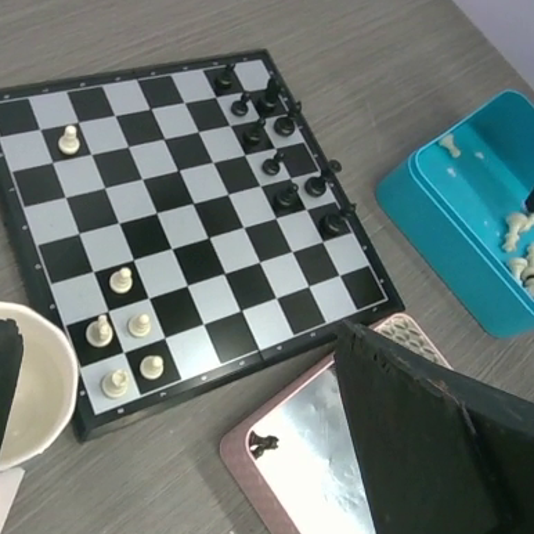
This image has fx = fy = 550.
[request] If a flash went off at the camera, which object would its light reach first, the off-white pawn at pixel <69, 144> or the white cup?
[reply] the white cup
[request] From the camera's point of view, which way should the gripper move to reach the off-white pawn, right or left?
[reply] left
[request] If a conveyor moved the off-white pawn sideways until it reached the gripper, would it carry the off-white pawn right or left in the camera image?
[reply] right
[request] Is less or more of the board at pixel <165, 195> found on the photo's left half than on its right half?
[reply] more
